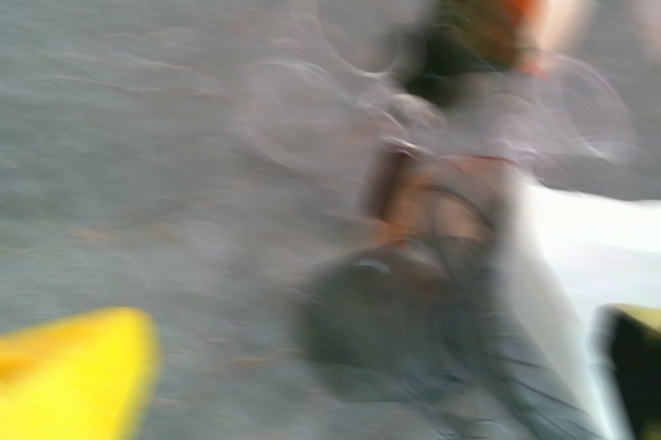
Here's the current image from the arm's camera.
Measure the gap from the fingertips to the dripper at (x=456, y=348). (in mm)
110

